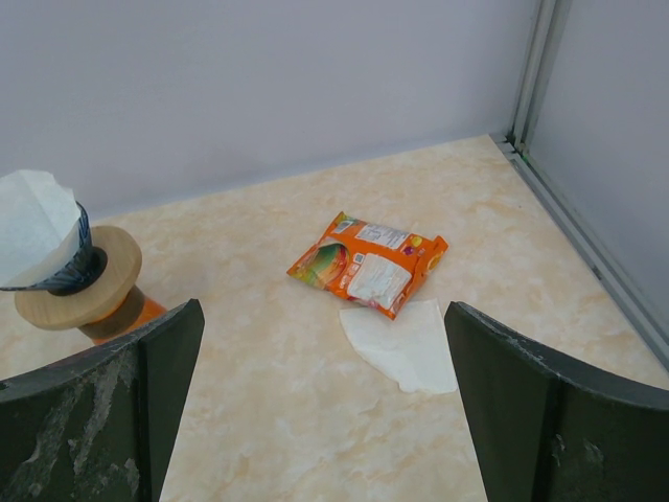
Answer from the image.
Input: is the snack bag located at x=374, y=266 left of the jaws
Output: Nope.
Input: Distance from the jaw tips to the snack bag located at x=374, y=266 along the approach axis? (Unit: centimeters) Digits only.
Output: 22.3
